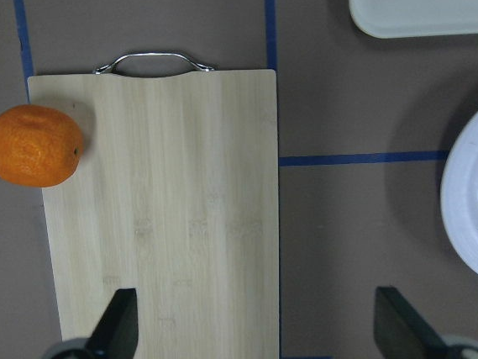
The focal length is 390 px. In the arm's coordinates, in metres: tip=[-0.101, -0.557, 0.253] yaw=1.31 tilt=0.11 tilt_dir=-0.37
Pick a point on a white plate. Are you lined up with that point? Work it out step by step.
White plate: at (465, 182)
Going straight down, the gripper lands at: (237, 164)
Offset right in the picture ≈ 0.224 m
Offset up in the picture ≈ -0.016 m
Picture right, in the arm's axes = (cos(yaw), sin(yaw)) = (cos(1.31), sin(1.31)) = (0.258, 0.966)
Picture up, in the arm's axes = (-sin(yaw), cos(yaw)) = (-0.966, 0.258)
Move = offset right × picture right + offset up × picture up = 0.224 × (0.258, 0.966) + (-0.016) × (-0.966, 0.258) = (0.073, 0.212) m
Target = tip + move = (-0.101, -0.557) + (0.073, 0.212) = (-0.028, -0.345) m
Length of the move = √(0.073² + 0.212²) = 0.224 m
Lined up (within 0.02 m)? 0.224 ≥ 0.02, so no
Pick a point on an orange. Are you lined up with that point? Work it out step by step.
Orange: at (36, 142)
Going straight down, the gripper lands at: (237, 164)
Offset right in the picture ≈ -0.167 m
Offset up in the picture ≈ 0.037 m
Picture right, in the arm's axes = (cos(yaw), sin(yaw)) = (cos(1.31), sin(1.31)) = (0.258, 0.966)
Picture up, in the arm's axes = (-sin(yaw), cos(yaw)) = (-0.966, 0.258)
Move = offset right × picture right + offset up × picture up = -0.167 × (0.258, 0.966) + 0.037 × (-0.966, 0.258) = (-0.079, -0.152) m
Target = tip + move = (-0.101, -0.557) + (-0.079, -0.152) = (-0.180, -0.709) m
Length of the move = √((-0.079)² + (-0.152)²) = 0.171 m
Lined up (within 0.02 m)? 0.171 ≥ 0.02, so no
